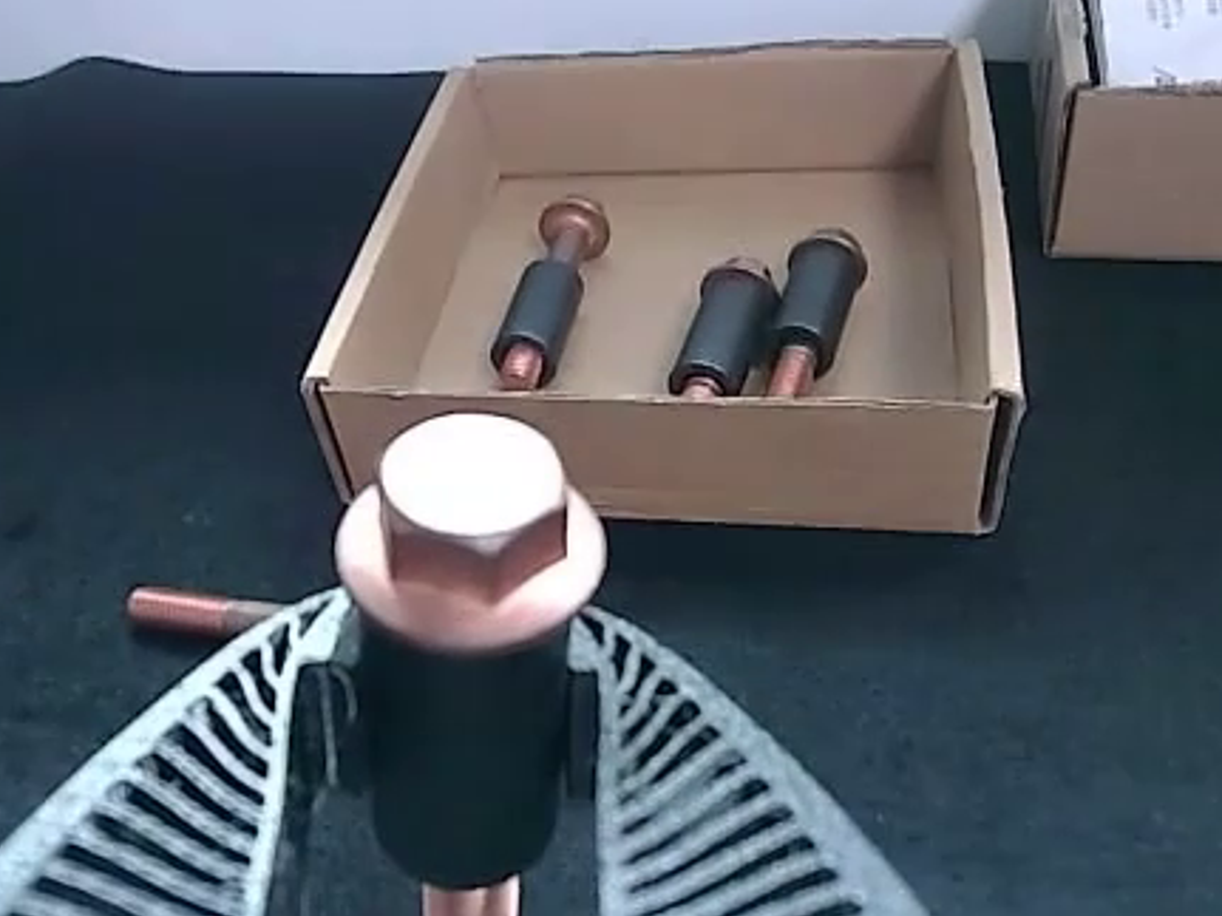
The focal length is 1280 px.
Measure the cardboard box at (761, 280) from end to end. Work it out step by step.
True size ≈ 15.4 cm
Edge pixels: (354, 267), (1011, 289)
Size in pixels = √((1011 − 354)² + (289 − 267)²) = 657 px
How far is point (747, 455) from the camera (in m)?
0.279
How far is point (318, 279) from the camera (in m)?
0.402
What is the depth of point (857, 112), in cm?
38.3
